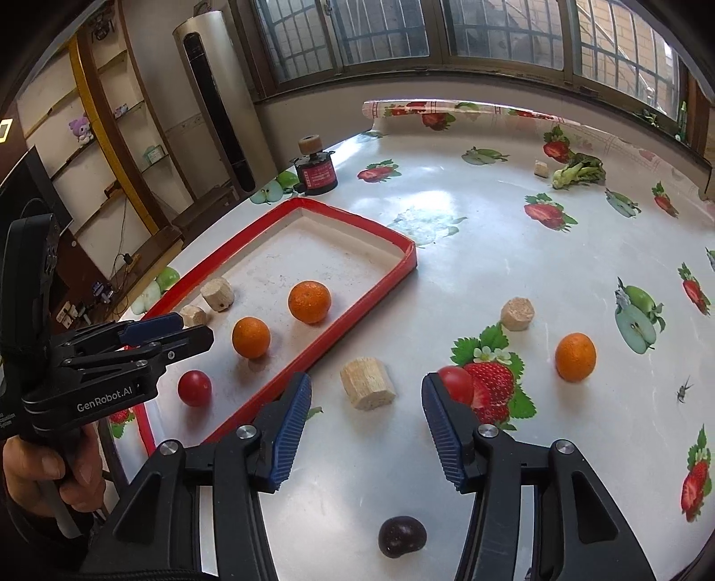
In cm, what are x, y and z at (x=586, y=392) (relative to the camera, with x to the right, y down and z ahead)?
(16.9, 6.4, 15.1)

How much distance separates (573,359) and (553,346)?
33mm

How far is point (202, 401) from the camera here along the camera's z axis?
192mm

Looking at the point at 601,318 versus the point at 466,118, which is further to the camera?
the point at 466,118

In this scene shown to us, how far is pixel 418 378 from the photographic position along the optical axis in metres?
0.192

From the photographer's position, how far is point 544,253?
0.241 metres

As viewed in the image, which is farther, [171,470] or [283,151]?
[283,151]

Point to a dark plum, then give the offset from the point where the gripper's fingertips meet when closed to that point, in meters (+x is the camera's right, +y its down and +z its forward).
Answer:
(401,535), offset (0.019, 0.087, -0.019)

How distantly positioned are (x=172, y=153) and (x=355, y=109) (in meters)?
1.266

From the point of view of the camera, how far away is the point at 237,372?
220 millimetres

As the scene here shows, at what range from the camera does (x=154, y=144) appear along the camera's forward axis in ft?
3.996

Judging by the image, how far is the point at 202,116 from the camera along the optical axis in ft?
4.695

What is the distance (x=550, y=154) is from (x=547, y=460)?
0.556 metres

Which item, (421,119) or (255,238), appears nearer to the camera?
(255,238)

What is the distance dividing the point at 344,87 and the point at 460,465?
5.661 ft

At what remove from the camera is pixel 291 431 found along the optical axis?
0.288ft

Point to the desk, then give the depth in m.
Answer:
(514,250), 0.251 m

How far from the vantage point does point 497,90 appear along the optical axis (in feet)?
2.674

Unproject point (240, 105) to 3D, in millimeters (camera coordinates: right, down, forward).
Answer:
(-839, -1371, 1345)
